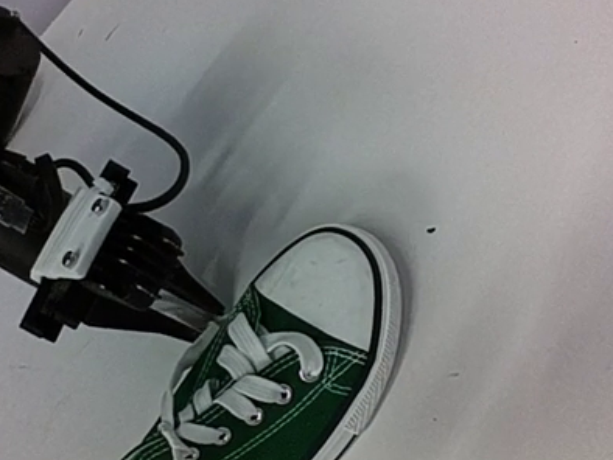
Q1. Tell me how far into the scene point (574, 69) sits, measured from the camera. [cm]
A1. 30.7 cm.

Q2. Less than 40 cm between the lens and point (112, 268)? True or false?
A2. True.

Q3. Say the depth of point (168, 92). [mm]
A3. 438 mm.

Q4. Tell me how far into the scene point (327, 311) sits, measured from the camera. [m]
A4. 0.254 m.

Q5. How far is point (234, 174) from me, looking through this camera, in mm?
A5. 369 mm.

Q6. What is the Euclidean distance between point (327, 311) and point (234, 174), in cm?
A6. 15.2 cm.

